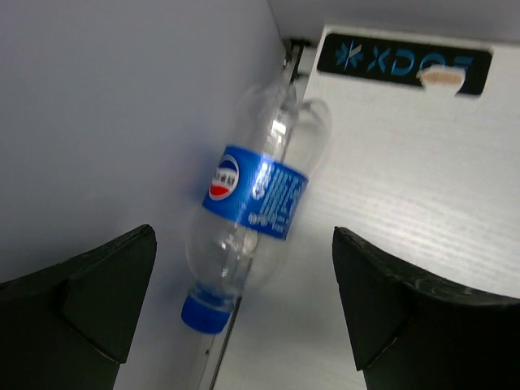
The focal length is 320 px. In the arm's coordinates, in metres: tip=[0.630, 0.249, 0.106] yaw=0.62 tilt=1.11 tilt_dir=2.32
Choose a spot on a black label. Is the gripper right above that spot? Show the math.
Black label: pixel (402, 61)
Where the gripper would land: (275, 244)
Error right in the picture ≈ 0.091 m
Error up in the picture ≈ 0.123 m
Picture right, in the arm's axes = (cos(yaw), sin(yaw)) = (cos(0.62), sin(0.62)) = (0.814, 0.581)
Picture up, in the arm's axes = (-sin(yaw), cos(yaw)) = (-0.581, 0.814)
Move = error right * picture right + error up * picture up = 0.091 * (0.814, 0.581) + 0.123 * (-0.581, 0.814) = (0.003, 0.153) m
Target = tip + move = (0.630, 0.249) + (0.003, 0.153) = (0.633, 0.402) m
Length of the move = sqrt(0.003^2 + 0.153^2) = 0.153 m
Lined up (within 0.02 m)? 0.153 >= 0.02, so no
